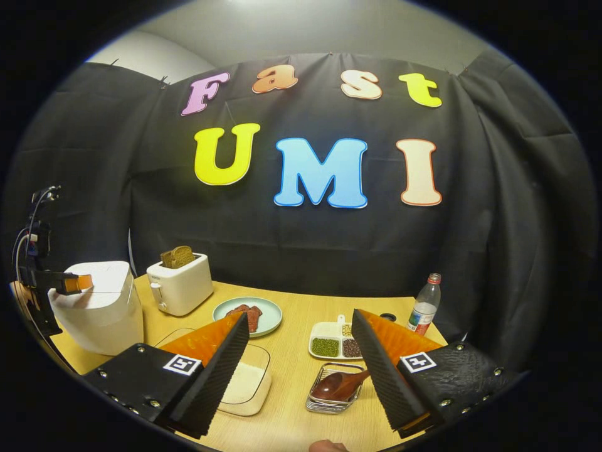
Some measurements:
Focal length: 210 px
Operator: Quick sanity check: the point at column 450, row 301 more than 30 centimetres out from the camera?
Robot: yes
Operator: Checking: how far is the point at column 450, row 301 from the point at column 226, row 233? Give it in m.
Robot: Close to 0.967 metres.
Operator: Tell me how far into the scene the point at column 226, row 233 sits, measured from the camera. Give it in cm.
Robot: I'd say 78.3 centimetres.
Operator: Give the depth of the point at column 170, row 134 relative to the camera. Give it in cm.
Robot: 77.6 centimetres from the camera.
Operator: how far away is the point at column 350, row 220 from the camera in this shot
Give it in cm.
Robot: Approximately 69.0 centimetres.
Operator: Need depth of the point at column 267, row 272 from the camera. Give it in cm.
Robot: Its depth is about 76.6 centimetres.
